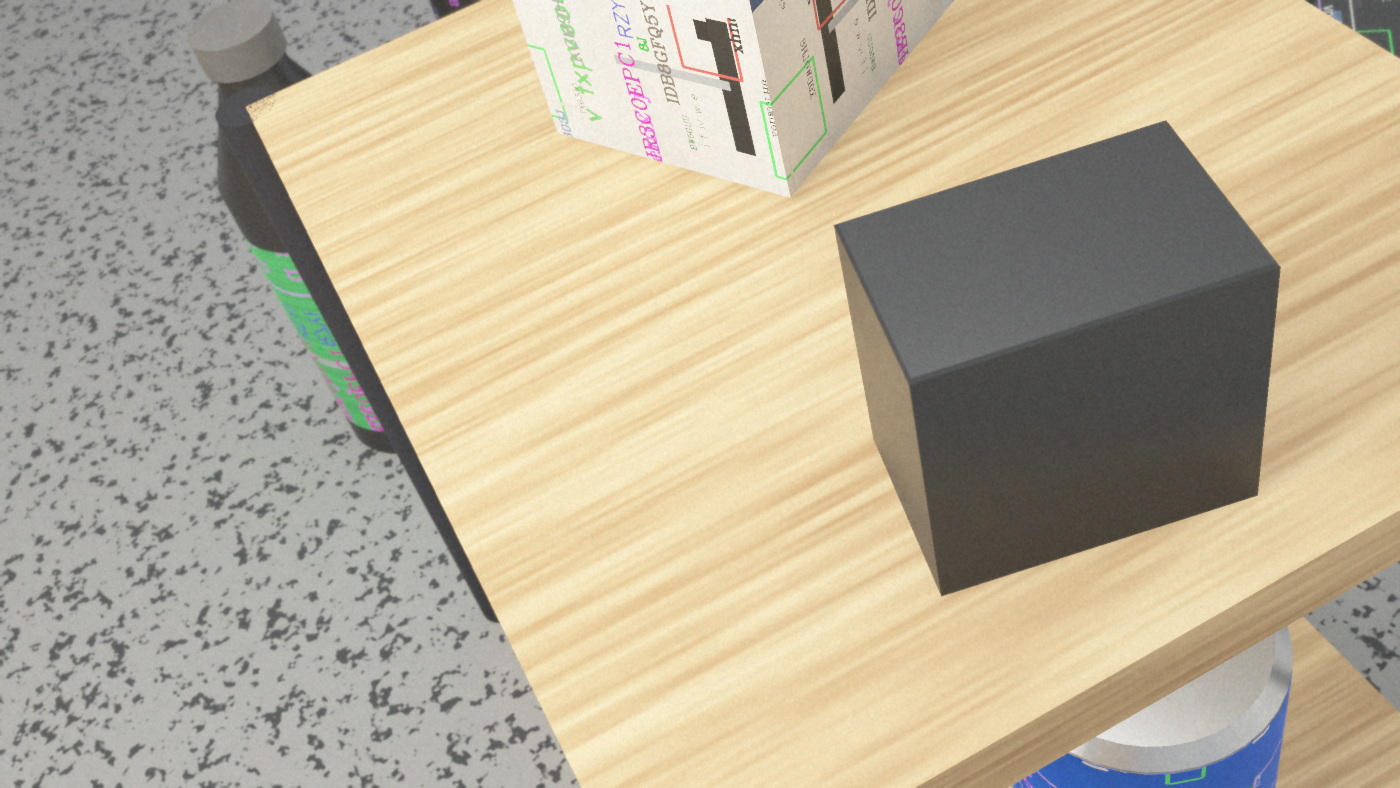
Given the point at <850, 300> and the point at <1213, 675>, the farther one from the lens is the point at <1213, 675>.
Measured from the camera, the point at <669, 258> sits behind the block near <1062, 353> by 10.8 cm.
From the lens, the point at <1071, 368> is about 22.5 cm away.
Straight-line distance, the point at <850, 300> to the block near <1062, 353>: 4.3 cm.
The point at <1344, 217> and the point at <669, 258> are 13.6 cm apart.
